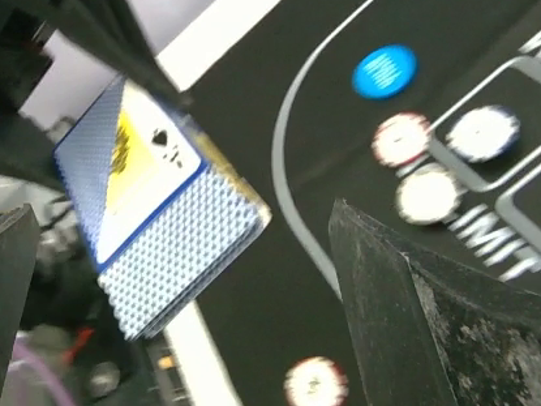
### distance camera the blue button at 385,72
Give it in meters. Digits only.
0.454

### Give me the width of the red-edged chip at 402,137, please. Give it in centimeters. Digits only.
4.8

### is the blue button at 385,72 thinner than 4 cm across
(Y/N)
N

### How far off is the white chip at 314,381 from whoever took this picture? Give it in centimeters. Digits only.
37.3

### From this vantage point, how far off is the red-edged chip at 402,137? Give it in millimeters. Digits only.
417

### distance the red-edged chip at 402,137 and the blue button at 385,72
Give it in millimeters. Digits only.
70

